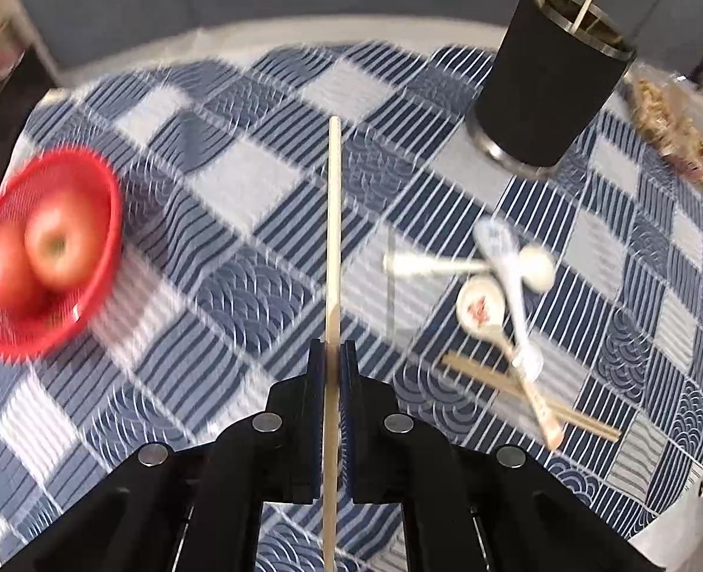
### Does the camera see pixel [40, 254] at a greater distance than pixel [625, 248]?
no

### Give the range difference of pixel [476, 349] relative to pixel [242, 486].
Just about 20.3 cm.

### between pixel [426, 550] and pixel [289, 276] which is further from camera
I'd go with pixel [289, 276].

### What's the camera depth reading for pixel [266, 156]?
Roughly 30.1 cm.

### how far is pixel [476, 349] from pixel [426, 550] in real life
About 23.1 cm apart.

